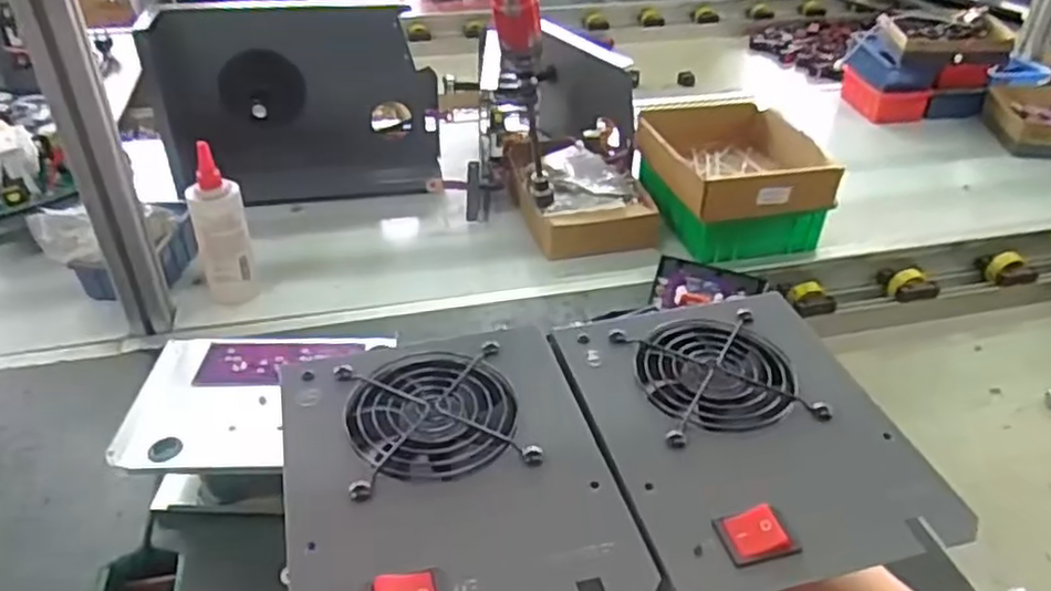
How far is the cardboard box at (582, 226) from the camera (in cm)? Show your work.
Endpoints: (508, 186), (659, 242)
True span ≈ 21.0 cm
Span in pixels = √((659 - 508)² + (242 - 186)²) = 161 px
Focal length ≈ 760 px
Depth = focal length × true span / span in pixels = 760 × 21.0 / 161 = 99.1 cm
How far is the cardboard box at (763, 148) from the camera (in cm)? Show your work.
Endpoints: (660, 178), (843, 166)
True span ≈ 22.8 cm
Span in pixels = √((843 - 660)² + (178 - 166)²) = 183 px
Depth = focal length × true span / span in pixels = 760 × 22.8 / 183 = 94.7 cm
